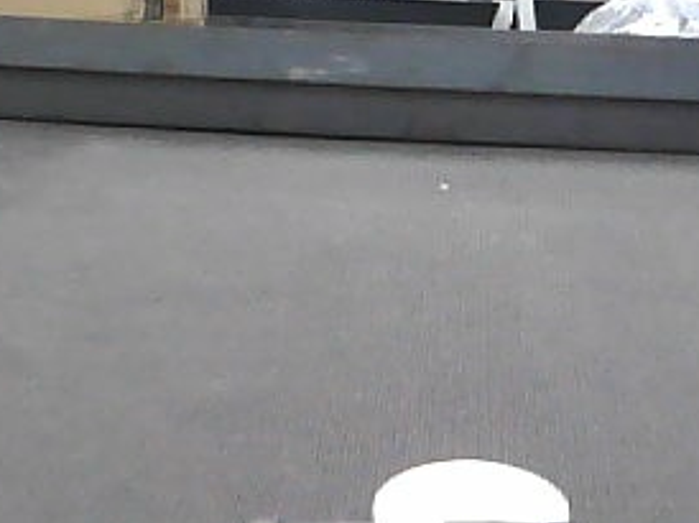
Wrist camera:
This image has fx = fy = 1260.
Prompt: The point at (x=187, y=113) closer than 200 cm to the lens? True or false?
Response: True.

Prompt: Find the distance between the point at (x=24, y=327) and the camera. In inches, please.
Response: 22.2

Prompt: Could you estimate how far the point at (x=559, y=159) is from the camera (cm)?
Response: 85.2

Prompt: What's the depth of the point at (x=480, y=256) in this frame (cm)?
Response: 66.5

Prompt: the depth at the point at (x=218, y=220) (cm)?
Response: 71.7

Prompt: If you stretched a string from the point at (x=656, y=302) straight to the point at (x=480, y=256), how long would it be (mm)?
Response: 103

